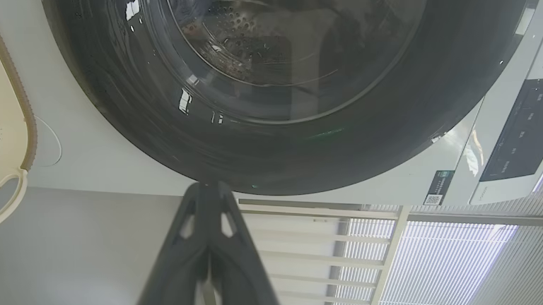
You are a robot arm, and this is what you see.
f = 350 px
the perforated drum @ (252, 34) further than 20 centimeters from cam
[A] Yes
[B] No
[A]
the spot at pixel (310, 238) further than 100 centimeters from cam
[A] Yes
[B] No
[A]
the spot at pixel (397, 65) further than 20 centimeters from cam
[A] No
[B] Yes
[B]
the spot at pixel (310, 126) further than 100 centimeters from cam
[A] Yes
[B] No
[B]
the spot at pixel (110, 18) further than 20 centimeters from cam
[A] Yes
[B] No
[A]
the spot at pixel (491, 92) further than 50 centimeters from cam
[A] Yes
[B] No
[B]
